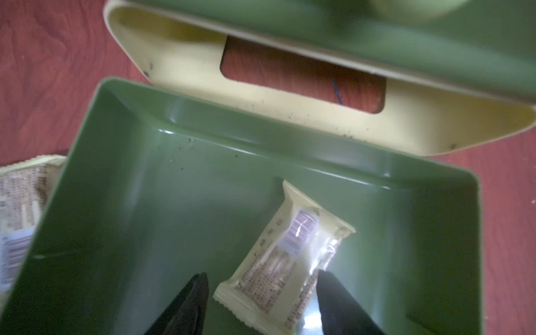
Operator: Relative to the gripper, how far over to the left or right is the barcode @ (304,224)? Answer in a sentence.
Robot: The lateral move that lines the hand up with the barcode @ (304,224) is 2.5 centimeters to the right.
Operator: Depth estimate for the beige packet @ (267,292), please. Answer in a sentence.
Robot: The camera is separated from the beige packet @ (267,292) by 11.7 centimeters.
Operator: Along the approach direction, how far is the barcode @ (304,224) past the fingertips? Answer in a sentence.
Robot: The approach depth from the fingertips to the barcode @ (304,224) is about 3.0 centimeters.
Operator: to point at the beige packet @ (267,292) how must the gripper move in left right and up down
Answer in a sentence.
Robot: Depth aside, aligning with the beige packet @ (267,292) needs a move of 0.1 centimeters to the right and 2.9 centimeters down.
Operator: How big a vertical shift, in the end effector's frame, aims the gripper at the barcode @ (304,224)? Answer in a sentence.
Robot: The vertical component of the barcode @ (304,224)'s offset from the gripper axis, in the wrist image, is 0.5 centimeters up.
